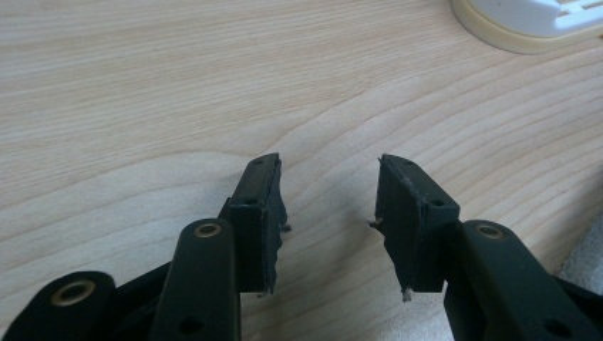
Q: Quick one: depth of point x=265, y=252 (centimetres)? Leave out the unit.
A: 7.3
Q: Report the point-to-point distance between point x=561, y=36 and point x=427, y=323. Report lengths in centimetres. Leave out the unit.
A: 15.9
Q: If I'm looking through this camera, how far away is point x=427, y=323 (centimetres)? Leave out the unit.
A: 10.1
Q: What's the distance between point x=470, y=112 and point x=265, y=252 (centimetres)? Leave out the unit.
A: 12.1
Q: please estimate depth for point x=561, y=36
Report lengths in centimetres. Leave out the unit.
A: 15.6
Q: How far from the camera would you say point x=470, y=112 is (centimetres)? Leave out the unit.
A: 14.3
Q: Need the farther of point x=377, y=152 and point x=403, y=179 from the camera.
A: point x=377, y=152
